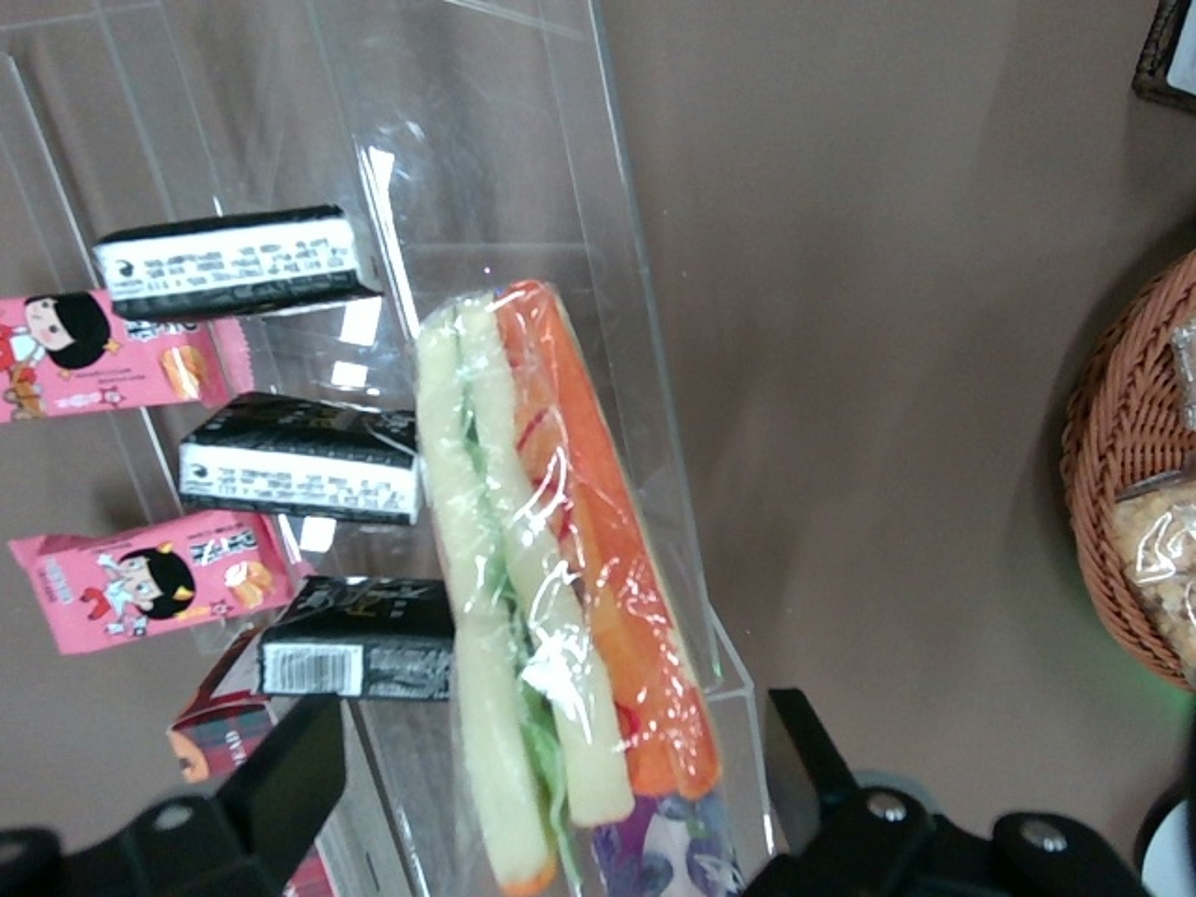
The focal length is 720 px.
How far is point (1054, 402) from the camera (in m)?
0.399
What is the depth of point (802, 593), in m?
0.413
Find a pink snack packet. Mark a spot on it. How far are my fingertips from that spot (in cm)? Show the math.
Where the fingertips would meet: pixel (561, 697), depth: about 15.5 cm
Pink snack packet: pixel (210, 565), depth: about 31.3 cm
Forward = object depth - fingertip depth = 31.3 - 15.5 = 15.8 cm
Right of the fingertips: about -16.3 cm
Down from the fingertips: about -0.3 cm
Total distance = sqrt(forward^2 + right^2 + down^2) = sqrt(15.8^2 + (-16.3)^2 + (-0.3)^2) = 22.7 cm
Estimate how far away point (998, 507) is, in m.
0.411
